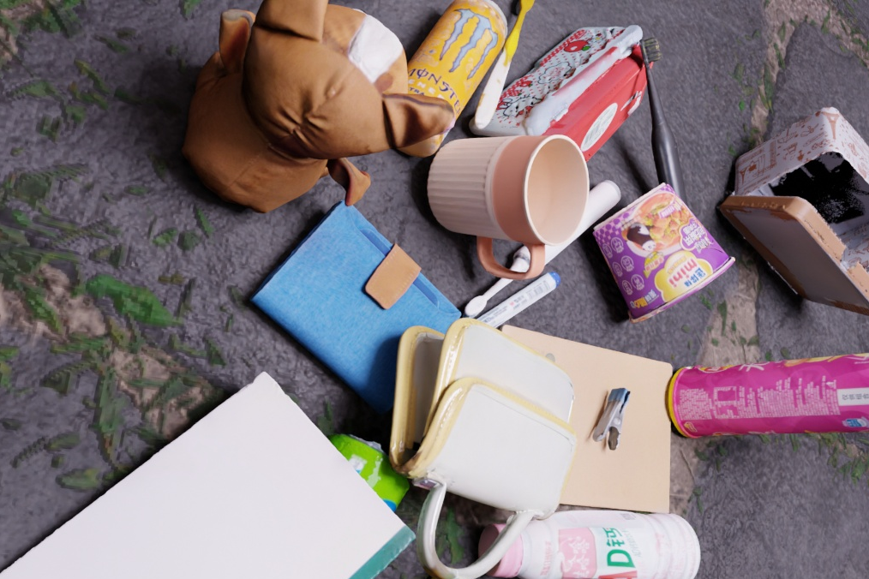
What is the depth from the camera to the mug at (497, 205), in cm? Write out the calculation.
Edge pixels: (426, 190), (589, 190)
Physical size parallel to the image plane ≈ 13.1 cm
Apparent size = 589 - 426 = 163 px
Focal length ≈ 790 px
Distance from the camera = focal length × physical size / apparent size = 790 × 13.1 / 163 = 63.5 cm
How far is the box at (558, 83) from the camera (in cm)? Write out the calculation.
Edge pixels: (471, 129), (640, 28)
Physical size parallel to the image plane ≈ 18.4 cm
Apparent size = √((640 - 471)² + (129 - 28)²) = 197 px
Distance from the camera = focal length × physical size / apparent size = 790 × 18.4 / 197 = 73.8 cm
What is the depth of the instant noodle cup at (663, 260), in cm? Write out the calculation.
Edge pixels: (632, 321), (732, 257)
Physical size parallel to the image plane ≈ 11.2 cm
Apparent size = √((732 - 632)² + (321 - 257)²) = 119 px
Distance from the camera = focal length × physical size / apparent size = 790 × 11.2 / 119 = 74.4 cm
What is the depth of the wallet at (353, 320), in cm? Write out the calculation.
Edge pixels: (259, 287), (393, 405)
Physical size parallel to the image plane ≈ 13.4 cm
Apparent size = √((393 - 259)² + (405 - 287)²) = 179 px
Distance from the camera = focal length × physical size / apparent size = 790 × 13.4 / 179 = 59.1 cm
